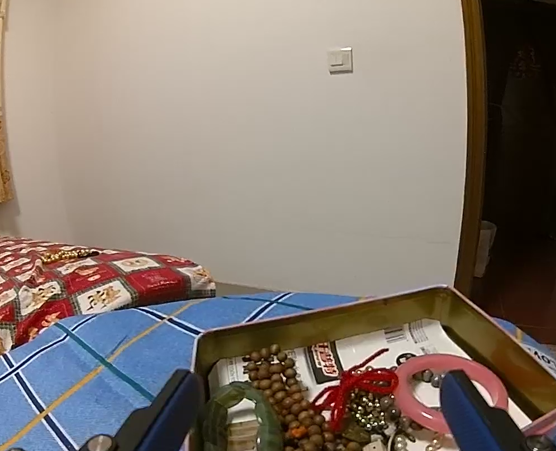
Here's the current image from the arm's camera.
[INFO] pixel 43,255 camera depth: 0.65 m.
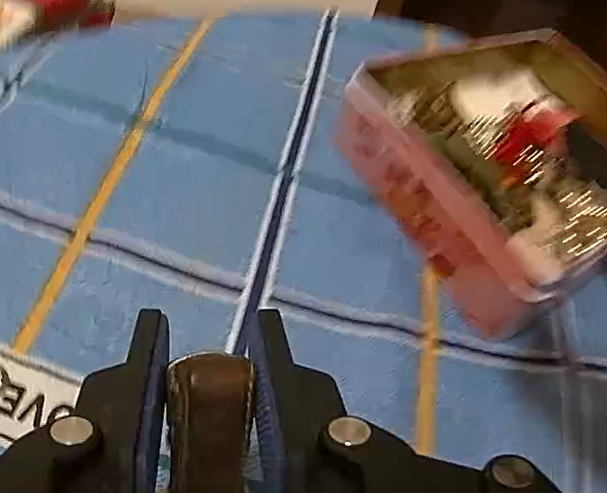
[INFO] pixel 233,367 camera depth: 0.12 m.
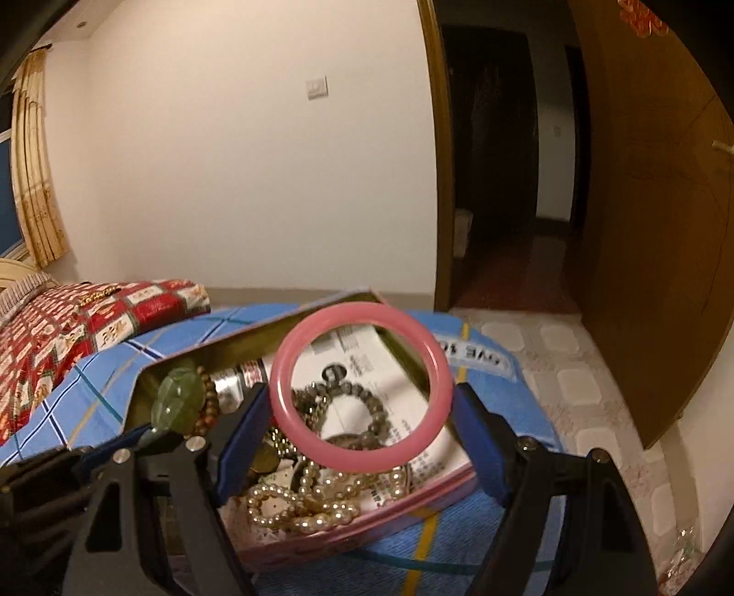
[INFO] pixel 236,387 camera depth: 0.19 m.
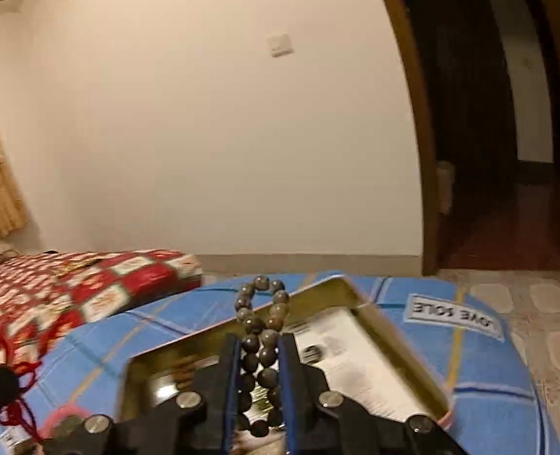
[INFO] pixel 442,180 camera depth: 1.59 m.
